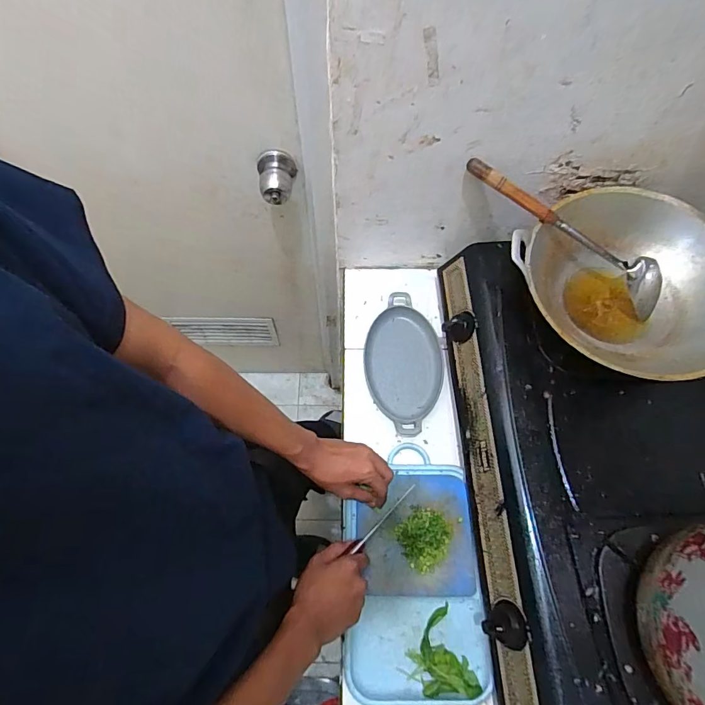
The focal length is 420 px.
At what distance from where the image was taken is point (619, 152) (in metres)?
0.589

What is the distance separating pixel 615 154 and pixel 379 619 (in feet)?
2.399

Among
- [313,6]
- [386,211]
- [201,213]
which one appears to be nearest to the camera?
[313,6]

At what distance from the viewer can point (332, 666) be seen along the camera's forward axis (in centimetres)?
121.9

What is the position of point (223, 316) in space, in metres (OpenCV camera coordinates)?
(-0.354, -0.097, 1.161)

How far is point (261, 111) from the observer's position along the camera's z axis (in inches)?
24.64

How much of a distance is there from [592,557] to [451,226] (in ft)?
1.725

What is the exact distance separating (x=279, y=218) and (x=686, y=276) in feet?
2.223

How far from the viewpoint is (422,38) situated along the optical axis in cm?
45.4

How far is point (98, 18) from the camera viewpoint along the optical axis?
511mm

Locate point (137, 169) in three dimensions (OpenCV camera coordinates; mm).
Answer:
(-358, -306, 706)

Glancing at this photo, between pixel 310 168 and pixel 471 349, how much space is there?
405 millimetres

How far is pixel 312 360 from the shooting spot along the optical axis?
1522 millimetres

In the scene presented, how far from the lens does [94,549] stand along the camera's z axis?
0.262 meters

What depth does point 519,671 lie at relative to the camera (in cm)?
51.3

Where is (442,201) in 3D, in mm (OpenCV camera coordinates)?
(142, -238, 668)

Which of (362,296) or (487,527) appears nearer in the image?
(487,527)

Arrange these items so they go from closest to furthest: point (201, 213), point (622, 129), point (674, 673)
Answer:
point (674, 673)
point (622, 129)
point (201, 213)

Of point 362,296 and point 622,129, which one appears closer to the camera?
point 622,129

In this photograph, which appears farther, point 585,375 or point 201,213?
point 201,213

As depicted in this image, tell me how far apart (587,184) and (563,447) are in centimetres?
39.3

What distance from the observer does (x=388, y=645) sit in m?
0.588

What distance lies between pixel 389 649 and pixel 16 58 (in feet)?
3.062
